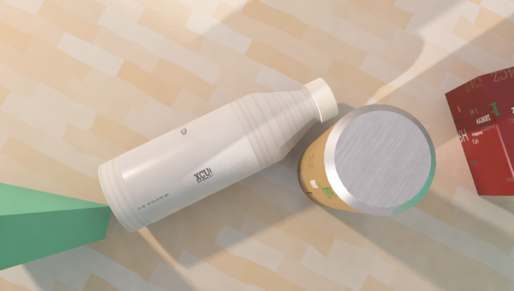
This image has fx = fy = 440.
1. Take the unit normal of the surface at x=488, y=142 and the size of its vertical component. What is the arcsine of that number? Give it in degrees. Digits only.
0
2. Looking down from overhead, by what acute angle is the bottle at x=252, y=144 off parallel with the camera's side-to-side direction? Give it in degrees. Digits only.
26
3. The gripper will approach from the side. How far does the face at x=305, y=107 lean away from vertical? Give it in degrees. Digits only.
67
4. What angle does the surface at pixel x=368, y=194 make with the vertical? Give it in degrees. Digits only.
90
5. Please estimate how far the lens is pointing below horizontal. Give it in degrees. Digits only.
84
